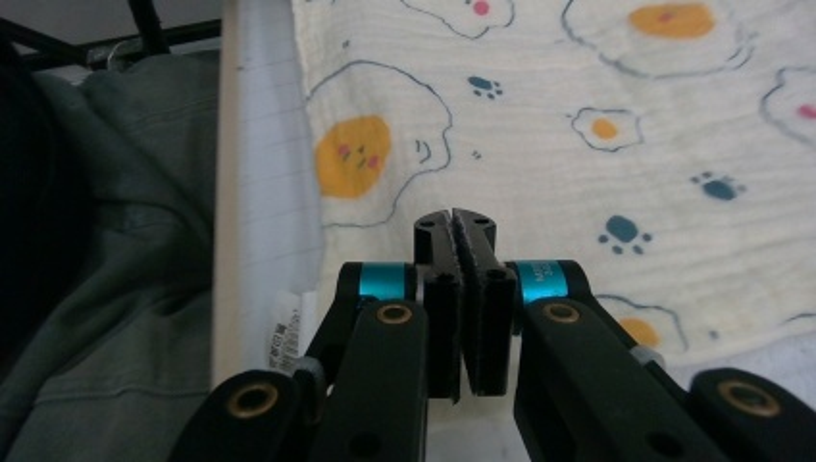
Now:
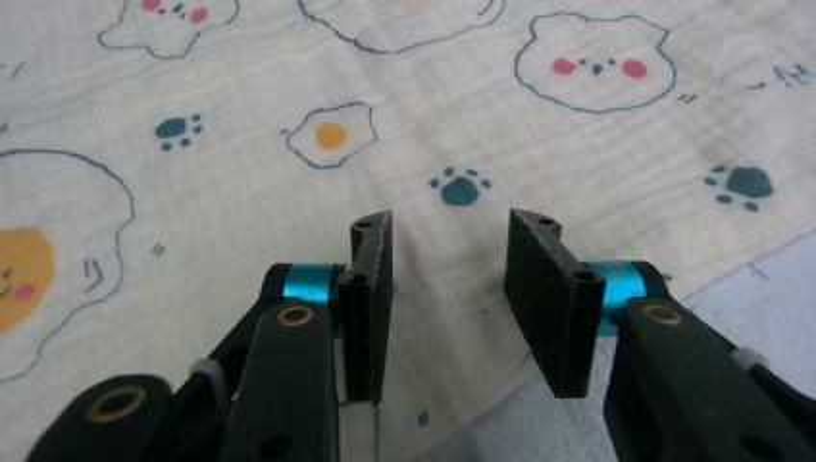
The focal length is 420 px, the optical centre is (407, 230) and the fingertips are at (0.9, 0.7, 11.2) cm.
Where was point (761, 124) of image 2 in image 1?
out of view
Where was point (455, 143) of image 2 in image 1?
[710, 155]
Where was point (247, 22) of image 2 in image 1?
[522, 29]
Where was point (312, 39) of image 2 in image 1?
[581, 56]
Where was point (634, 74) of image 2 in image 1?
out of view
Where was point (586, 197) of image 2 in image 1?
out of view
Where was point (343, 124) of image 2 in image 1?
[614, 123]
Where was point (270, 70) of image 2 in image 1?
[550, 71]
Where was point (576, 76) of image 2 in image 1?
out of view
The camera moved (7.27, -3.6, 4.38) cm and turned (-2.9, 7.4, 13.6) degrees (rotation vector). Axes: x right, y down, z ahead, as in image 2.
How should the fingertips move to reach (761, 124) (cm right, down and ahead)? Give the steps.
In image 1: out of view, so can't triangulate
Depth ~ 12.9 cm
Right of the camera = (x - centre x) * depth / focal length = (761 - 407) * 12.9 / 420 = 10.9 cm
Down from the camera = (y - centre y) * depth / focal length = (124 - 230) * 12.9 / 420 = -3.3 cm
Offset = (right, down, depth) - fingertips = (10.9, -3.3, 12.9) - (0.9, 0.7, 11.2) = (10.0, -4.0, 1.7) cm
Between the fingers? no
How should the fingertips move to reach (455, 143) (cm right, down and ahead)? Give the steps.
In image 1: (710, 155)
Lens distortion: small
With the camera's turn undone = (710, 155) rotated by (2.9, -7.4, -13.6) degrees = (612, 81)
Disparity in x = 612 - 455 = 157 px
Pixels from centre = 612 - 407 = 205 px
Depth = (focal length * move right - pixels from centre * move ahead) / disparity = (420 * 7.27 - 205 * 4.38) / 157 = (3053.4 - 897.9) / 157 = 2155.5 / 157 = 13.7 cm
Right of the camera = (x - centre x) * depth / focal length = (455 - 407) * 13.7 / 420 = 1.6 cm
Down from the camera = (y - centre y) * depth / focal length = (143 - 230) * 13.7 / 420 = -2.8 cm
Offset = (right, down, depth) - fingertips = (1.6, -2.8, 13.7) - (0.9, 0.7, 11.2) = (0.7, -3.5, 2.5) cm
Between the fingers? no
